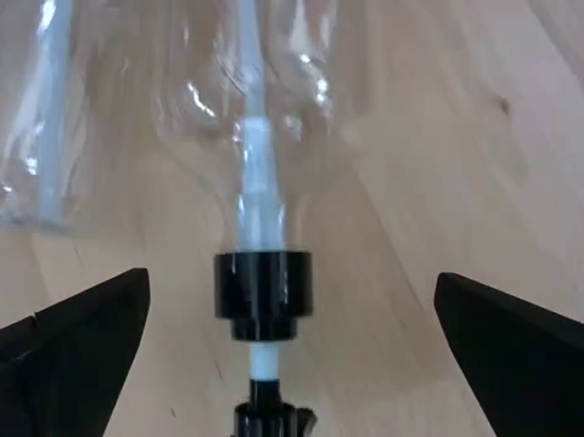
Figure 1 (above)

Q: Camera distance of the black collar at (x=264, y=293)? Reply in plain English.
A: Roughly 120 mm.
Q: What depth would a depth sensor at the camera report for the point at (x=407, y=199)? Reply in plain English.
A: About 165 mm.
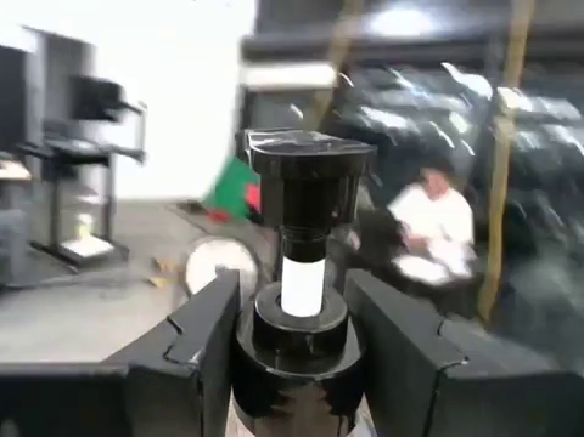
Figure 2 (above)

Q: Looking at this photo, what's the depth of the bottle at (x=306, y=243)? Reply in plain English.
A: That's 81 mm.
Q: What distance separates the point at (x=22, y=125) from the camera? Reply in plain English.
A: About 3396 mm.
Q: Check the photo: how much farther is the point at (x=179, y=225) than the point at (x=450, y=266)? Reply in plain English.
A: 2917 mm, approximately.
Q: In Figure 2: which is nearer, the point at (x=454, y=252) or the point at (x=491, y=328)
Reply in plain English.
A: That would be the point at (x=454, y=252).
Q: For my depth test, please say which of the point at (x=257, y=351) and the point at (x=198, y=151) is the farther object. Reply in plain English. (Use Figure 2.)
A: The point at (x=198, y=151) is deeper.
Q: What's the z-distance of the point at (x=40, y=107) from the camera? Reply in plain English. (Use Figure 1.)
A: 175 mm, roughly.
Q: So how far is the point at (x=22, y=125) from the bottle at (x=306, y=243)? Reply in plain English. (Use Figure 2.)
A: My estimate is 4228 mm.
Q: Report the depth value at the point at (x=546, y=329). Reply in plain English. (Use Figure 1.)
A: I'd say 73 mm.
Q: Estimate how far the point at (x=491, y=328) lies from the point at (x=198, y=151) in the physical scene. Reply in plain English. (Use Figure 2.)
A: Around 3943 mm.
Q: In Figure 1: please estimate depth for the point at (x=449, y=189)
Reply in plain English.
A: Estimated at 164 mm.
